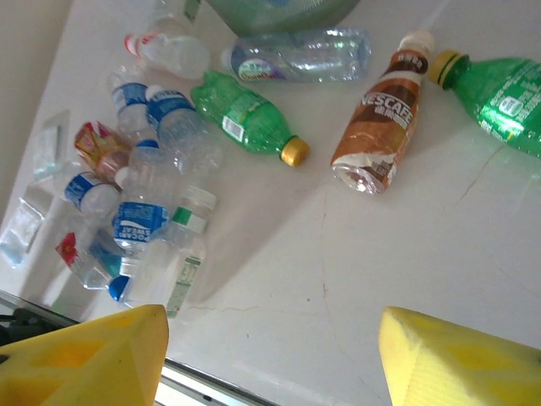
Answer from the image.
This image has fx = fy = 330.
Which object has less sideways clearance from the picture's left border, the brown Nescafe bottle located at (376, 135) or the green bottle located at (245, 118)?
Answer:
the green bottle
If I want a cropped picture showing the green bottle located at (245, 118) without the brown Nescafe bottle located at (376, 135), should I cut from the left or right side?
Answer:
right
